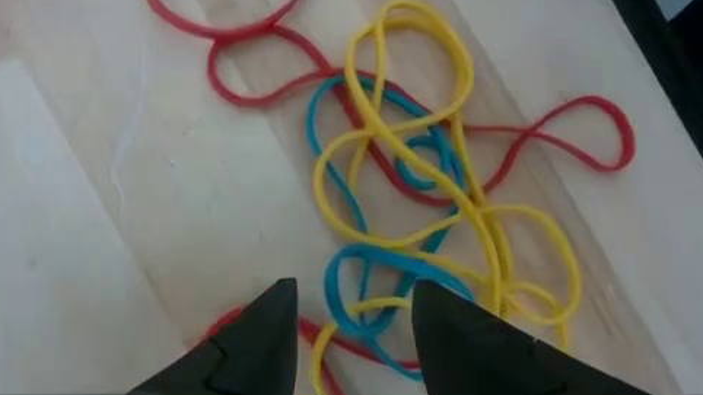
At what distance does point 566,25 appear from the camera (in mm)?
173

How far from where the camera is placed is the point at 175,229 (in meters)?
0.11

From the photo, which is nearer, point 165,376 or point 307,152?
point 165,376

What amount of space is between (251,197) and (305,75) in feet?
0.13

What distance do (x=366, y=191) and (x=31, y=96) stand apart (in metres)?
0.09

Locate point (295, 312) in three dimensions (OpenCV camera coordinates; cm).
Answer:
(-1.1, 2.2, 9.0)

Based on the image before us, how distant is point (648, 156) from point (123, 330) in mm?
177

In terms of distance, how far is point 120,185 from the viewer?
11.0cm

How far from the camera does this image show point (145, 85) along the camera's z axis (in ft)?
0.38

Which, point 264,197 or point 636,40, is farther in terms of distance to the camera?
point 636,40

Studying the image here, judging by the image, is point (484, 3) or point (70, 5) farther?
point (484, 3)

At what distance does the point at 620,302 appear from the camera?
0.16 metres

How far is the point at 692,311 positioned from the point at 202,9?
0.18 meters

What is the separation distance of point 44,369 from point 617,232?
171mm

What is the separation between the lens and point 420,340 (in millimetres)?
100

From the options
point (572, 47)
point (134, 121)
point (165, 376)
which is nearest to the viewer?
point (165, 376)

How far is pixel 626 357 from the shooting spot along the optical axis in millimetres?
153

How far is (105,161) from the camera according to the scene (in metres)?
0.11

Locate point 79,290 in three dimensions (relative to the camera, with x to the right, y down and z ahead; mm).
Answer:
(-62, 21, 102)

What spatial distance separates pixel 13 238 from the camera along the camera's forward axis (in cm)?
9.9

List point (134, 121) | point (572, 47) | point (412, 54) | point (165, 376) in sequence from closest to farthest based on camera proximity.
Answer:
point (165, 376)
point (134, 121)
point (412, 54)
point (572, 47)

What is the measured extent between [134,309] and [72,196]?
0.100ft

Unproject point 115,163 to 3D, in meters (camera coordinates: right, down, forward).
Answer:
(-0.057, -0.008, 0.110)
